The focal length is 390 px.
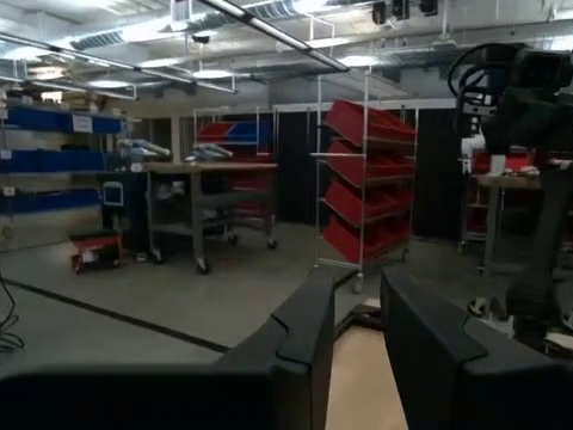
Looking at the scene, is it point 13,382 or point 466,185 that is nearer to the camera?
point 13,382

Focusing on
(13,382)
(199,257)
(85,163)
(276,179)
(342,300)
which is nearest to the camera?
(13,382)

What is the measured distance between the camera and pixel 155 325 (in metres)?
2.644

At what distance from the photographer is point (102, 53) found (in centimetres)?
603.0

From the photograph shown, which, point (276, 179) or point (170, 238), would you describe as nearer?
point (170, 238)

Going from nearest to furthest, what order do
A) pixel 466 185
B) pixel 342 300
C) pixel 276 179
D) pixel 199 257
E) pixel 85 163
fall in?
pixel 342 300 < pixel 199 257 < pixel 466 185 < pixel 276 179 < pixel 85 163

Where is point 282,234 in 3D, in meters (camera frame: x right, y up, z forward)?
(-0.045, -0.265, 5.240)

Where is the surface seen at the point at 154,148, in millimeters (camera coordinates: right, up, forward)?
(-1408, 714, 4330)

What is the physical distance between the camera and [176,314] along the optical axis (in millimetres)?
2817

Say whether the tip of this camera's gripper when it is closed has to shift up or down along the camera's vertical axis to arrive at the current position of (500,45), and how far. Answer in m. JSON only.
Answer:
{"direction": "up", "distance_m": 0.252}

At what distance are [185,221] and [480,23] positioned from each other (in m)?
3.975

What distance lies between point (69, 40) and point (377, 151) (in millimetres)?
4620

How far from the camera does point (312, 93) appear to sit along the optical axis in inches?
227.51

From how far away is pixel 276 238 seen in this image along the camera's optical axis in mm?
5102

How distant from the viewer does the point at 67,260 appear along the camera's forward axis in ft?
13.752

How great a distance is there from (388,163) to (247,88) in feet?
11.175

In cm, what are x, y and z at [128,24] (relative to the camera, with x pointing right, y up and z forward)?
(-198.1, 240.3, 509.1)

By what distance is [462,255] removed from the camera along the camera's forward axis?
4.039 meters

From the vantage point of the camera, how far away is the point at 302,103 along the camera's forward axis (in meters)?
5.810

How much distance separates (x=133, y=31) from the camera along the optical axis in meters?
5.141

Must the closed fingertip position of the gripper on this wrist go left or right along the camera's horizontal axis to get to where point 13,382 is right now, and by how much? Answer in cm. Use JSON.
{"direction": "left", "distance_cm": 4.6}

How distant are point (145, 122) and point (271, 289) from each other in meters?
4.207

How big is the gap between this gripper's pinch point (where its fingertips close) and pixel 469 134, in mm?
446

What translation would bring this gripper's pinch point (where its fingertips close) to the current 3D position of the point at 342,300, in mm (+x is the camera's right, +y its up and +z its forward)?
(418, -650, 2900)

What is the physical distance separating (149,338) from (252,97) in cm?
453.2

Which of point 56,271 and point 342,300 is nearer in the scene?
point 342,300

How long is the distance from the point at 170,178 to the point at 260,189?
1096mm
